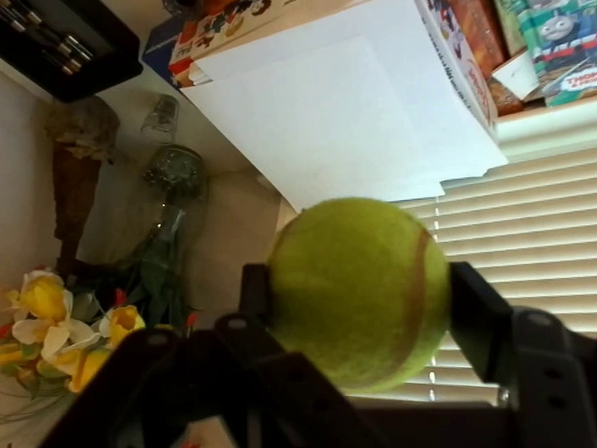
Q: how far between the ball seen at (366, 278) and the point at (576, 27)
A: Approx. 46.2 cm.
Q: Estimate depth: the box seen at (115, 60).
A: Approx. 66.3 cm.
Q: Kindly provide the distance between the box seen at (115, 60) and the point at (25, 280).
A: Approx. 31.5 cm.
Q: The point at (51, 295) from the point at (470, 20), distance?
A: Approx. 55.9 cm.
